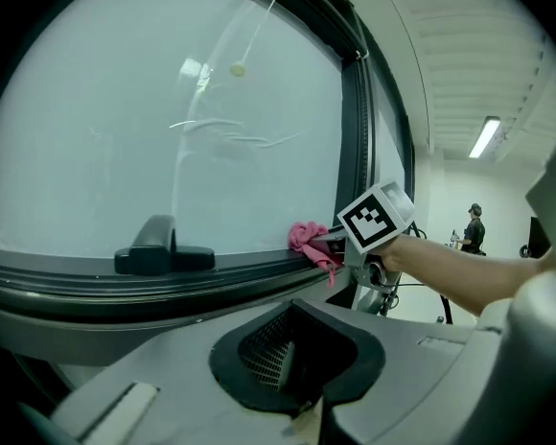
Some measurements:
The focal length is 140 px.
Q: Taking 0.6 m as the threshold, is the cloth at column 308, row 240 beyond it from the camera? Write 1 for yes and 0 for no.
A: 0
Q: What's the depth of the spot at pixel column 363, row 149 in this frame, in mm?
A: 329 mm
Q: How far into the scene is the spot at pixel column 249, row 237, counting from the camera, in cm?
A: 25.3 cm
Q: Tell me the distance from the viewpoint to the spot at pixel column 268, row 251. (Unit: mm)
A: 278 mm
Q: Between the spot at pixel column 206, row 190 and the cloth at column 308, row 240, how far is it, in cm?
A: 20.7 cm
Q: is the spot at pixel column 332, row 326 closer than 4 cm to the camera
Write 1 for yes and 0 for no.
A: 0
